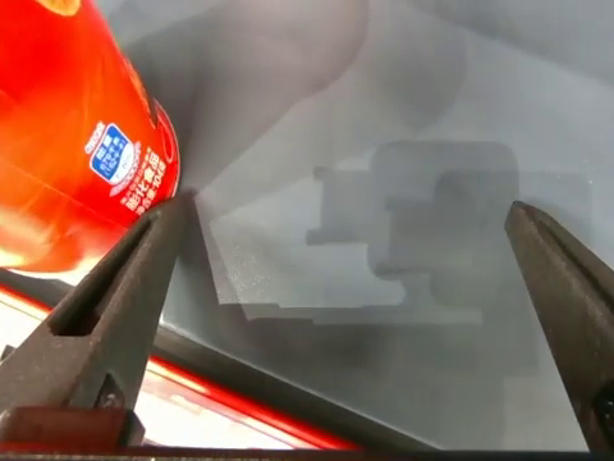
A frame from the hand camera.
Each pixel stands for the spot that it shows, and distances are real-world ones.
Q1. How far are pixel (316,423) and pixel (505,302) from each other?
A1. Roughly 7.0 centimetres.

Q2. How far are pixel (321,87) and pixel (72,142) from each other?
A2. Roughly 8.6 centimetres.

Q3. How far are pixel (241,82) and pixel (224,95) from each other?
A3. Roughly 0.7 centimetres.

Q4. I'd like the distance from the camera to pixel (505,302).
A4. Roughly 13.2 centimetres.

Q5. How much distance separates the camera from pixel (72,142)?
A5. Roughly 8.4 centimetres.

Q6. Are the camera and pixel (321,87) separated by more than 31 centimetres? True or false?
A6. False.

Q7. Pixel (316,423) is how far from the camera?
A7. Roughly 12.8 centimetres.

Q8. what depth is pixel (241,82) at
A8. Roughly 14.3 centimetres.

